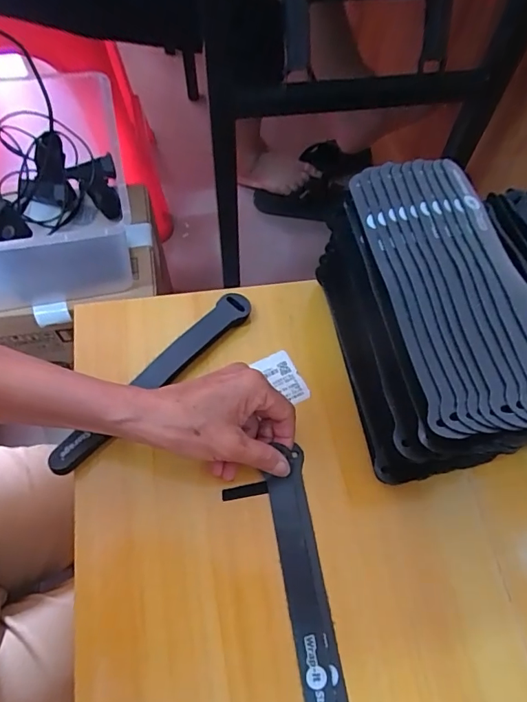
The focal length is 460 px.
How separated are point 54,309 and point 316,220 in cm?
70.8

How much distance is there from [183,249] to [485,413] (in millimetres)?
1090

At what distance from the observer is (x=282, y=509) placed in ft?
1.066

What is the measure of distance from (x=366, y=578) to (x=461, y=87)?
1.967 ft

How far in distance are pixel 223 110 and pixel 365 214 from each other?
435mm

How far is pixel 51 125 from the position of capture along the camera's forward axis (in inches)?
28.15

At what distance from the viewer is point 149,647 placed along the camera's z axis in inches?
11.40

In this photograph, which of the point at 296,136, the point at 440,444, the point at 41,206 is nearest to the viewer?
the point at 440,444

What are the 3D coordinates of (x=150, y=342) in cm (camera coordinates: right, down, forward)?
(-10.1, -0.6, 42.0)

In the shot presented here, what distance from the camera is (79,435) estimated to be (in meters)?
0.336

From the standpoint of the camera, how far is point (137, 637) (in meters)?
0.293

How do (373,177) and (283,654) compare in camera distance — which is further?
(373,177)

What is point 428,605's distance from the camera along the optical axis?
30.7cm

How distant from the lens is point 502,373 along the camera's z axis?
0.258 metres

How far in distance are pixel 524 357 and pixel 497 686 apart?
21.9 cm

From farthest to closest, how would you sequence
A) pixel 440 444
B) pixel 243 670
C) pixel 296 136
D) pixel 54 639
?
pixel 296 136 > pixel 54 639 > pixel 243 670 > pixel 440 444

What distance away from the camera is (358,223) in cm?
32.6

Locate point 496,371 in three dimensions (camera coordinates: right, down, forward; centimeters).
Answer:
(13.5, 1.2, 25.8)

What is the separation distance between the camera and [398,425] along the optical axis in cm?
27.8

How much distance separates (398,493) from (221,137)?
1.939 ft

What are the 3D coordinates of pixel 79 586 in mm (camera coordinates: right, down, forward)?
(-124, 160, 306)

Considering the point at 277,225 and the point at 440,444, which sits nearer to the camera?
the point at 440,444

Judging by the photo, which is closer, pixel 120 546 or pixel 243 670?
pixel 243 670
